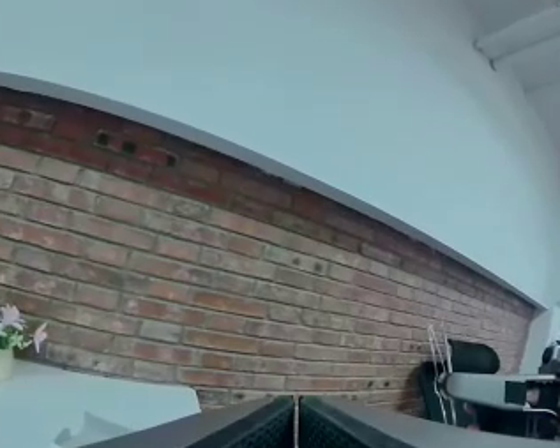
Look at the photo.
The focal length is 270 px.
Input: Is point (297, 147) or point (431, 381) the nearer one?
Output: Point (297, 147)
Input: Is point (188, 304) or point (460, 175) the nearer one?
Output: Point (188, 304)
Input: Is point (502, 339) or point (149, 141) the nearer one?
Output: Point (149, 141)
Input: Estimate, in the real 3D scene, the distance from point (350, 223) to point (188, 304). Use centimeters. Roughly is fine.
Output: Approximately 61 centimetres
